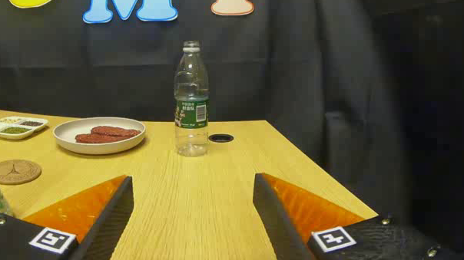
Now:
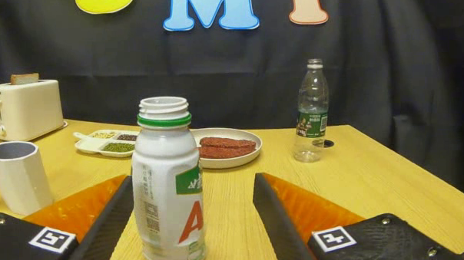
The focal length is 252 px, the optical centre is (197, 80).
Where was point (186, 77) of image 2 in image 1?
[102, 69]
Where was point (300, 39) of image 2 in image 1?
[222, 31]
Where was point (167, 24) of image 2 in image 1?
[86, 17]
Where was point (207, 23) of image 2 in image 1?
[124, 15]
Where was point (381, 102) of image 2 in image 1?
[312, 98]
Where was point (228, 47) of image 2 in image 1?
[145, 39]
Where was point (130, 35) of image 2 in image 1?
[54, 28]
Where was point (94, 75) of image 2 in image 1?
[19, 68]
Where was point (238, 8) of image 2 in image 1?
[157, 0]
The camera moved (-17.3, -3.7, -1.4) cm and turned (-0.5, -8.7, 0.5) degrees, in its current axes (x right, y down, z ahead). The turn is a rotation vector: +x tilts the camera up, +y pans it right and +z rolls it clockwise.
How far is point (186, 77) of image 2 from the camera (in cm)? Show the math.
Match in image 1: (102, 69)
Lens distortion: too large to triangulate
Depth by eye ≈ 92.0 cm
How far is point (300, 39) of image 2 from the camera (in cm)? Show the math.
Match in image 1: (222, 31)
Lens distortion: too large to triangulate
Depth by eye ≈ 89.1 cm
